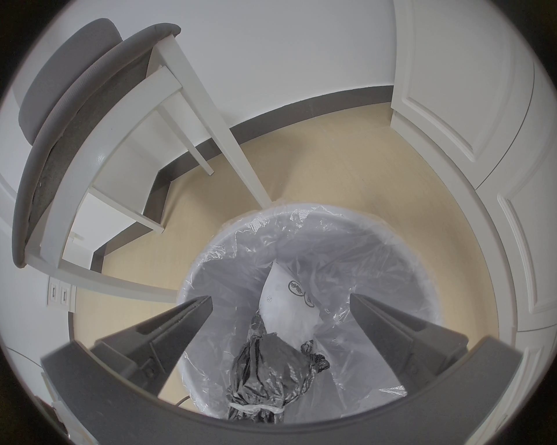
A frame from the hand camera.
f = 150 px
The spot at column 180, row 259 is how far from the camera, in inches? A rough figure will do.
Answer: The camera is 18 inches from the spot at column 180, row 259.
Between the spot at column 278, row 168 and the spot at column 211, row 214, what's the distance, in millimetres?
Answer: Roughly 280 millimetres.
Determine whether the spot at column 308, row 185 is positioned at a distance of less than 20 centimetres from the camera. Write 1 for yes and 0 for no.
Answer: 0
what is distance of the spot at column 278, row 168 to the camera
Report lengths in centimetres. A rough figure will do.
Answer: It's 50 centimetres away.
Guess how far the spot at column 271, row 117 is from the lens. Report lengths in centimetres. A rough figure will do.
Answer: Its depth is about 56 centimetres.
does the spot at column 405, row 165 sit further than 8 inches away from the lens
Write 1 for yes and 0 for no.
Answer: 1
